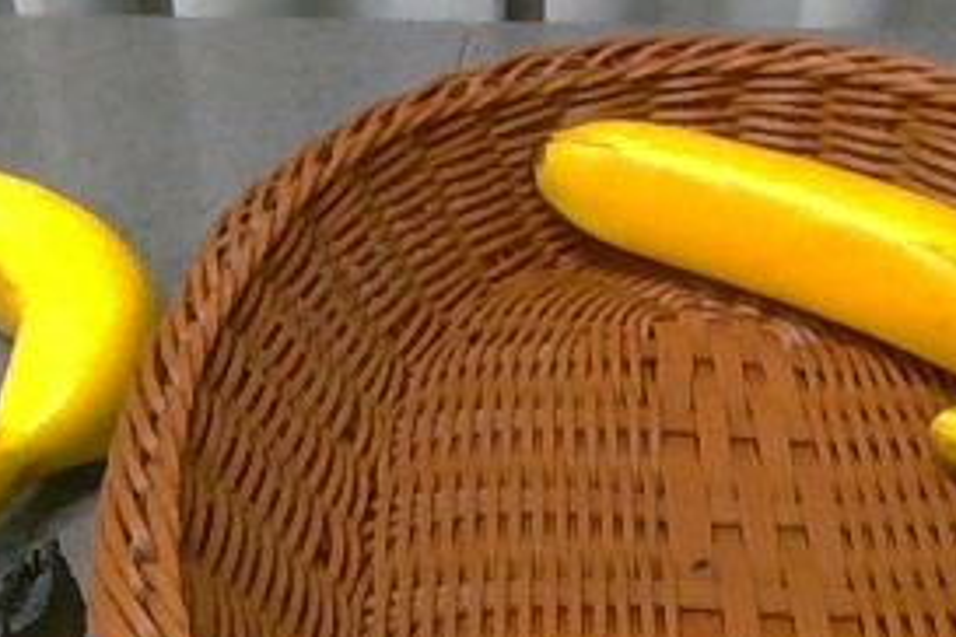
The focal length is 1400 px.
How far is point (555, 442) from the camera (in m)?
0.355
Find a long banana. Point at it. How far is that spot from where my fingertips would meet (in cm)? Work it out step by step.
Where the fingertips would meet: at (597, 571), depth: about 10.0 cm
Long banana: at (919, 274), depth: about 35.6 cm
Forward = object depth - fingertip depth = 35.6 - 10.0 = 25.6 cm
Right of the fingertips: about 10.2 cm
Down from the fingertips: about -1.8 cm
Distance = sqrt(forward^2 + right^2 + down^2) = sqrt(25.6^2 + 10.2^2 + (-1.8)^2) = 27.6 cm
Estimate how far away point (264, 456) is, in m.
0.309
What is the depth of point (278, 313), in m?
0.339
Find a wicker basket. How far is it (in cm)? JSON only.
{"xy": [537, 565], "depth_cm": 31.8}
